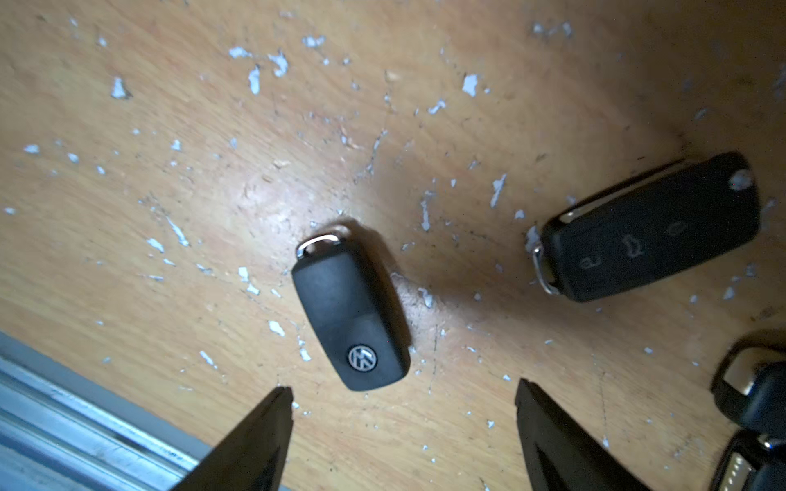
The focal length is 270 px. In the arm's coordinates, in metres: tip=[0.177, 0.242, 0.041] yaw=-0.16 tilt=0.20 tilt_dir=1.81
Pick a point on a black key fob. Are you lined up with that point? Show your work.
Black key fob: pixel (348, 304)
Going straight down, the gripper lands at: (403, 354)
Error right in the picture ≈ -0.022 m
Error up in the picture ≈ 0.022 m
Picture right, in the arm's axes = (cos(yaw), sin(yaw)) = (cos(-0.16), sin(-0.16)) = (0.987, -0.159)
Picture up, in the arm's axes = (-sin(yaw), cos(yaw)) = (0.159, 0.987)
Move = error right * picture right + error up * picture up = -0.022 * (0.987, -0.159) + 0.022 * (0.159, 0.987) = (-0.018, 0.025) m
Target = tip + move = (0.177, 0.242) + (-0.018, 0.025) = (0.159, 0.267) m
Distance to move = sqrt((-0.018)^2 + 0.025^2) = 0.031 m
Lined up (within 0.02 m)? 0.031 >= 0.02, so no
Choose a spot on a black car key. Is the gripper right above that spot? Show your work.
Black car key: pixel (680, 213)
Going straight down, the gripper lands at: (403, 354)
Error right in the picture ≈ 0.091 m
Error up in the picture ≈ 0.059 m
Picture right, in the arm's axes = (cos(yaw), sin(yaw)) = (cos(-0.16), sin(-0.16)) = (0.987, -0.159)
Picture up, in the arm's axes = (-sin(yaw), cos(yaw)) = (0.159, 0.987)
Move = error right * picture right + error up * picture up = 0.091 * (0.987, -0.159) + 0.059 * (0.159, 0.987) = (0.099, 0.044) m
Target = tip + move = (0.177, 0.242) + (0.099, 0.044) = (0.276, 0.286) m
Distance to move = sqrt(0.099^2 + 0.044^2) = 0.108 m
Lined up (within 0.02 m)? 0.108 >= 0.02, so no
